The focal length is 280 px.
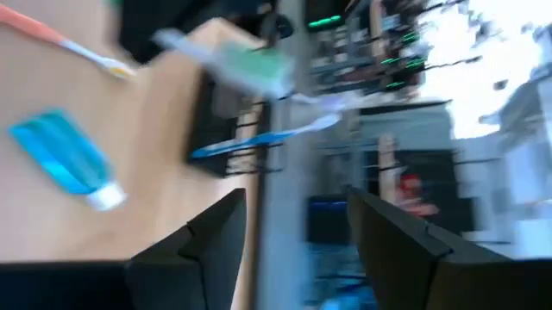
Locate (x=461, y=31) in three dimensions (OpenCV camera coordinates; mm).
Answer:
(2444, -1583, 3609)

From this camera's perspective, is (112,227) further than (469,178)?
No

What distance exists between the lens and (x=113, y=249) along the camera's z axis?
0.839 feet

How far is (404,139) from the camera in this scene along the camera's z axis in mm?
4031

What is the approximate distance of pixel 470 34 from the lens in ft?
11.71

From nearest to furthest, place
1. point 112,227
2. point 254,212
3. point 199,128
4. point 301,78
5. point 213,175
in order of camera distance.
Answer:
point 112,227, point 199,128, point 213,175, point 254,212, point 301,78

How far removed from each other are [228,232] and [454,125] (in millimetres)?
4399

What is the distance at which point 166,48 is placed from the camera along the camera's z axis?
13.3 cm

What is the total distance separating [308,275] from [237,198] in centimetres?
317.8

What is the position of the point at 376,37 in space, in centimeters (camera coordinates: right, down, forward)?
(114.4, -129.6, 312.3)

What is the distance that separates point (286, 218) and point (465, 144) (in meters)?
2.75

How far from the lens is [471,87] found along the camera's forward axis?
3.62 m

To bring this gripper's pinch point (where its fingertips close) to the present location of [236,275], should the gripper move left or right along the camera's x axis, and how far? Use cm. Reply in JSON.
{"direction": "left", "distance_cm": 2.3}

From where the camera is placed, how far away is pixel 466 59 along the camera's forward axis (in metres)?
3.60

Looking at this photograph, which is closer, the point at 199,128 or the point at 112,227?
the point at 112,227

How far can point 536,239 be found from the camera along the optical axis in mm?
3128

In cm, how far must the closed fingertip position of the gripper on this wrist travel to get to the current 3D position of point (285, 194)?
251.2

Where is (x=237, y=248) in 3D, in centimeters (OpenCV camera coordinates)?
(-1.2, 3.0, 8.8)

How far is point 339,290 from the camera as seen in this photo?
3.24 meters

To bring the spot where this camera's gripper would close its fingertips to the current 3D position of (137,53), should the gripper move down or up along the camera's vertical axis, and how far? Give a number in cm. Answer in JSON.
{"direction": "up", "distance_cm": 6.2}

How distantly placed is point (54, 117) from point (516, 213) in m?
4.35

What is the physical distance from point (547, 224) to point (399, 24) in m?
2.83

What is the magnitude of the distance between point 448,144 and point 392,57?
4.696 ft

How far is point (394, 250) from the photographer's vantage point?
2.91 inches

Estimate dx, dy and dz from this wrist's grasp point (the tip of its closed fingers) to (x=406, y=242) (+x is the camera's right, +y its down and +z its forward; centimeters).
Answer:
(2.2, 0.4, -4.1)

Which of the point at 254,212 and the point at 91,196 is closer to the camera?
the point at 91,196

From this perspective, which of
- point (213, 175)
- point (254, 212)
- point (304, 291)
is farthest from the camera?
point (304, 291)
